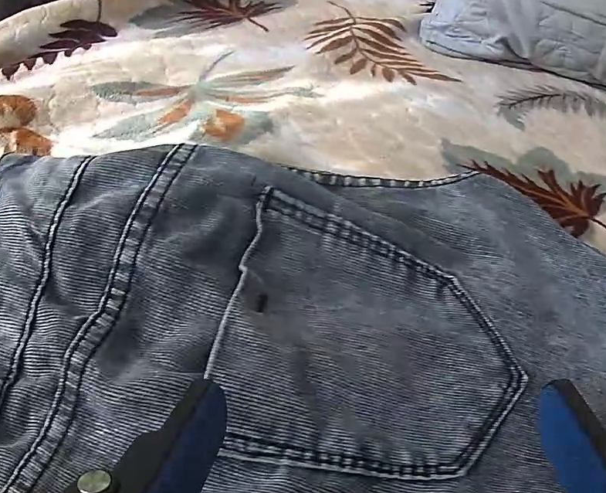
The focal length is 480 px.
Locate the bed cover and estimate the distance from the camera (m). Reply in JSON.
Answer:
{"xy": [242, 92], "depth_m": 0.348}

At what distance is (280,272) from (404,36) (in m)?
0.37

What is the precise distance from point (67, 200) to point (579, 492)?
20.7cm

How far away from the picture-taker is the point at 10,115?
28.8 cm

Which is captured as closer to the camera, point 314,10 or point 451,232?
point 451,232

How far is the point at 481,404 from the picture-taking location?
0.17 m

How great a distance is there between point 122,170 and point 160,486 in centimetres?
15.8

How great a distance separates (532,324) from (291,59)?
0.30 m

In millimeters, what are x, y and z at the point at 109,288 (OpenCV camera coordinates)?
(-75, 15, 172)

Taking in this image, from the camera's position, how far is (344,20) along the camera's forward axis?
45.6 cm

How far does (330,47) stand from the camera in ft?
1.33

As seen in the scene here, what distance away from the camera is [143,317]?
165mm

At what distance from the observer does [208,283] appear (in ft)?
0.58

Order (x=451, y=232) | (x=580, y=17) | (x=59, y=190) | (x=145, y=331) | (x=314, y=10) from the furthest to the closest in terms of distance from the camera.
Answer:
(x=314, y=10), (x=580, y=17), (x=451, y=232), (x=59, y=190), (x=145, y=331)

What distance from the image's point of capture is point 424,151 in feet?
1.04

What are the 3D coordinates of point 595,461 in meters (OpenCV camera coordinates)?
(0.053, 0.040, 0.069)

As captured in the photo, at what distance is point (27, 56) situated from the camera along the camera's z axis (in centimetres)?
36.7

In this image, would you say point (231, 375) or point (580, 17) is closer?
point (231, 375)
